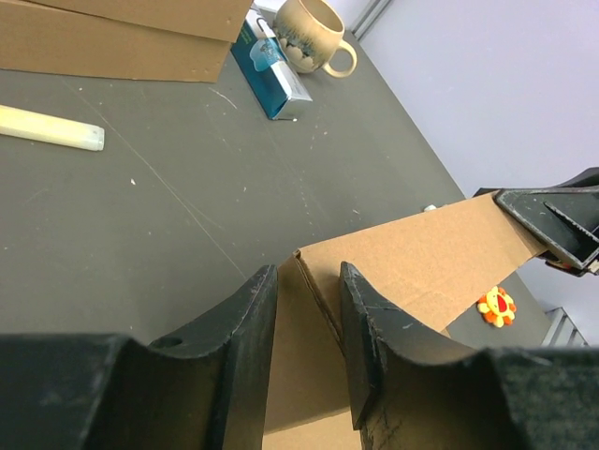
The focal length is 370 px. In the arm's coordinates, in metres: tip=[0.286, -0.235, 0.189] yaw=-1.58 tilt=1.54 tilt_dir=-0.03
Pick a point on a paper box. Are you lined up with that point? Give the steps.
Paper box: at (47, 39)
Going straight down, the gripper lands at: (306, 272)
Error right in the picture ≈ -0.179 m
Error up in the picture ≈ 0.229 m
Picture right, in the arm's axes = (cos(yaw), sin(yaw)) = (cos(-1.58), sin(-1.58)) = (-0.009, -1.000)
Picture up, in the arm's axes = (-sin(yaw), cos(yaw)) = (1.000, -0.009)
Move = error right · picture right + error up · picture up = -0.179 · (-0.009, -1.000) + 0.229 · (1.000, -0.009) = (0.231, 0.177) m
Target = tip + move = (0.286, -0.235) + (0.231, 0.177) = (0.517, -0.058) m
Length of the move = √(0.231² + 0.177²) = 0.291 m
Lined up (within 0.02 m)? 0.291 ≥ 0.02, so no
